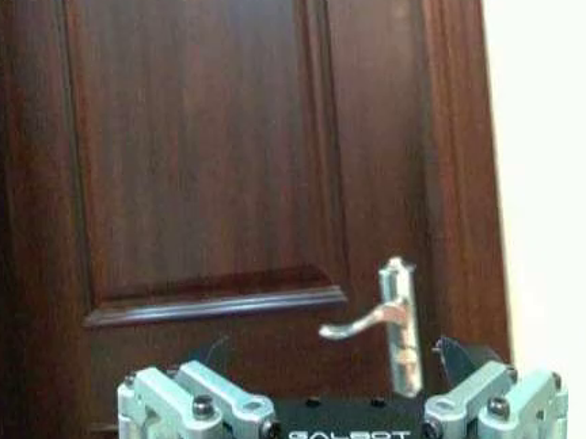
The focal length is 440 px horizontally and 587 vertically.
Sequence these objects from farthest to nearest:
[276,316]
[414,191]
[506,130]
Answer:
[276,316], [414,191], [506,130]

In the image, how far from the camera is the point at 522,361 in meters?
0.45

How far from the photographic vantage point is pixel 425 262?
566 mm

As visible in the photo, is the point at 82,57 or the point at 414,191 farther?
the point at 82,57

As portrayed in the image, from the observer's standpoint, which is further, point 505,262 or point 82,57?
point 82,57

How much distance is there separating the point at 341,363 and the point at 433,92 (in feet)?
1.01

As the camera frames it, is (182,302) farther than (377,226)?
Yes

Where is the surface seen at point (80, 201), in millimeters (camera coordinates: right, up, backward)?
(-353, 24, -745)

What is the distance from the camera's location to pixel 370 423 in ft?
0.44

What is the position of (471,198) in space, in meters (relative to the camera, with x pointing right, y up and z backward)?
(0.185, 0.017, -0.446)

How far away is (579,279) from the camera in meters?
0.43

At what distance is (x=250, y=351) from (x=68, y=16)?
509 millimetres

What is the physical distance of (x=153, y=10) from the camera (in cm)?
68.8

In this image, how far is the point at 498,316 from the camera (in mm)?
440

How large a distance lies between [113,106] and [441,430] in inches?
27.71

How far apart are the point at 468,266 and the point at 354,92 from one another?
0.24 m

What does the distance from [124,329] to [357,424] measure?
2.220ft

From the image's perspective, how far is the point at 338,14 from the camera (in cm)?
59.4

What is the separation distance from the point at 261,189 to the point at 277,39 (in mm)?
163

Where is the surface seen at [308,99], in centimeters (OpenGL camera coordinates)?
(2.3, 12.8, -61.8)

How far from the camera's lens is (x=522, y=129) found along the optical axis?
44.1cm

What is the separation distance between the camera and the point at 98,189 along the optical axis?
0.73 m

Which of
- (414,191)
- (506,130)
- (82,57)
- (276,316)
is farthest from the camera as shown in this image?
(82,57)
